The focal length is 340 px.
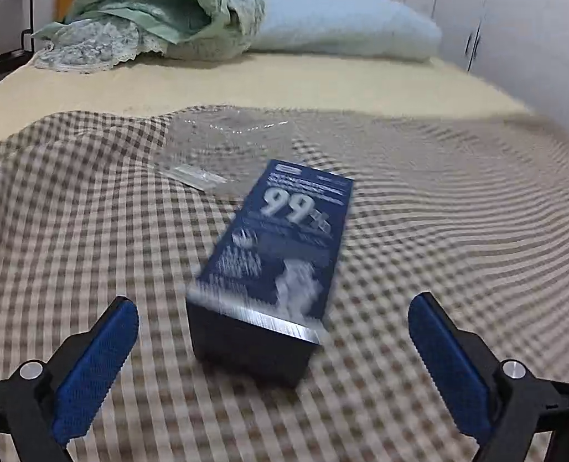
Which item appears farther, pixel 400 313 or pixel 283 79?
pixel 283 79

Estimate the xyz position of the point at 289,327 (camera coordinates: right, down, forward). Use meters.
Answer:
(0.002, 0.039, 0.135)

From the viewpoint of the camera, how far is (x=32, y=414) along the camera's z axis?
0.050 meters

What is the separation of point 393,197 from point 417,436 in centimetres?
25.1

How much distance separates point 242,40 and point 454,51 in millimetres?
1682

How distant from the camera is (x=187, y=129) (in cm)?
37.1

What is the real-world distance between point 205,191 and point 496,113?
2.795ft

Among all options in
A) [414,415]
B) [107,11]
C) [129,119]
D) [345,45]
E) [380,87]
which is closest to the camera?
[414,415]

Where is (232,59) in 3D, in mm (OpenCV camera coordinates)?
(-140, -463, 835)

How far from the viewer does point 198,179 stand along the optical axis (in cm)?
31.5

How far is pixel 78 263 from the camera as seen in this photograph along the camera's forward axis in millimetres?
213

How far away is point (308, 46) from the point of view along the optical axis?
3.245ft

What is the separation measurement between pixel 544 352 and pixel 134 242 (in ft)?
1.081

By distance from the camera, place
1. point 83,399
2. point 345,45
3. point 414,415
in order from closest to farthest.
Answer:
point 83,399 < point 414,415 < point 345,45

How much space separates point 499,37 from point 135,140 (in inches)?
79.87

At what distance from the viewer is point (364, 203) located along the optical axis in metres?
0.330

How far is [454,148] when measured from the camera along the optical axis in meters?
0.512

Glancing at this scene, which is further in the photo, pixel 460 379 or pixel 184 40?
pixel 184 40

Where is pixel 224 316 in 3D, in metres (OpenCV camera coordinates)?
(-0.025, 0.036, 0.139)

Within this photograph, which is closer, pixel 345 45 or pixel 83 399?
pixel 83 399

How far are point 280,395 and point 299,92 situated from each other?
60.6 centimetres

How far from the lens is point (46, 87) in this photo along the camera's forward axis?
1.796 ft

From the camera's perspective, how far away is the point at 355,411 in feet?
0.541
